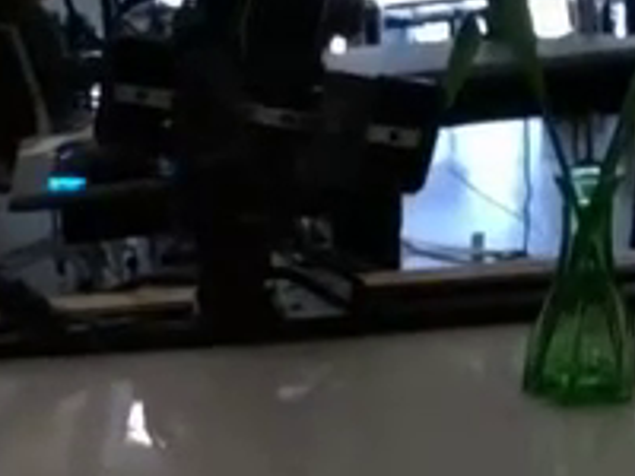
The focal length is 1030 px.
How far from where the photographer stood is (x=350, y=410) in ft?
2.053

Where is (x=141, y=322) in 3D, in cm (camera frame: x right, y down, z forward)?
(-13.1, 6.2, 76.5)

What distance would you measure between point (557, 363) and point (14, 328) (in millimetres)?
379

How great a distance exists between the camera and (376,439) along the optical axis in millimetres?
584

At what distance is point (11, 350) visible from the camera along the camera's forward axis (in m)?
0.744

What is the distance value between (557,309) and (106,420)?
27.2 cm

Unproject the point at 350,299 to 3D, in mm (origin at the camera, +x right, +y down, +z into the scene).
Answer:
(21, 46, 784)

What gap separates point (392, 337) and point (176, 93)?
0.839ft

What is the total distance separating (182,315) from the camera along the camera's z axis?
0.778 m

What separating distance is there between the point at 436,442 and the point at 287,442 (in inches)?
3.12

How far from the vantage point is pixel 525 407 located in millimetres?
625

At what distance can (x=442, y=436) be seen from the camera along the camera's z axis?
588mm

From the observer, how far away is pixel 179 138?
1.956 feet

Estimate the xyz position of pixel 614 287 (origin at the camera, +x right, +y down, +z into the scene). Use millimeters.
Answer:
(164, 31, 647)

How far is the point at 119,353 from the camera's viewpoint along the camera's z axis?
2.444 feet

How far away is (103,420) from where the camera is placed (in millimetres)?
623
